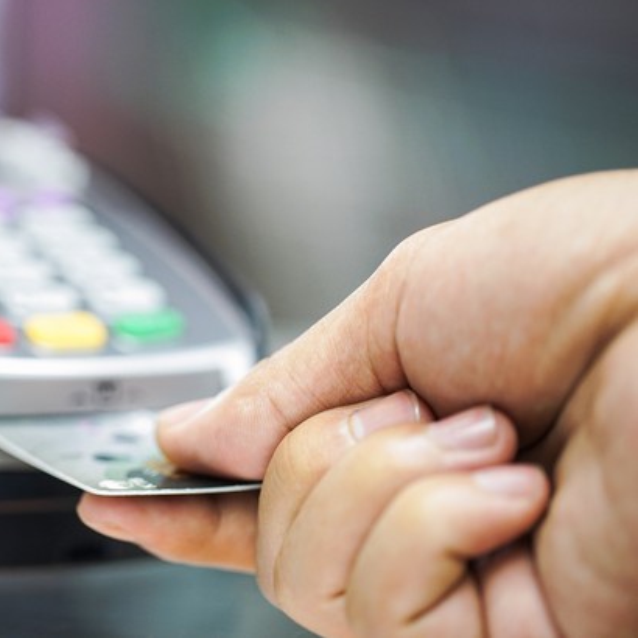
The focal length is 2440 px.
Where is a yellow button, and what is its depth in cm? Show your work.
Location: (66, 332)
Edges: (25, 329), (108, 333)
Size in pixels = √((108 - 25)² + (333 - 329)²) = 83 px
Physical size ≈ 1.9 cm
Depth = focal length · physical size / size in pixels = 2440 · 1.9 / 83 = 55.9 cm
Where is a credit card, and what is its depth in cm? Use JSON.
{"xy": [101, 455], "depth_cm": 50.6}
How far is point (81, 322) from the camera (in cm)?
56.2
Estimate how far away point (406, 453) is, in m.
0.431
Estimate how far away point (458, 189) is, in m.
0.779
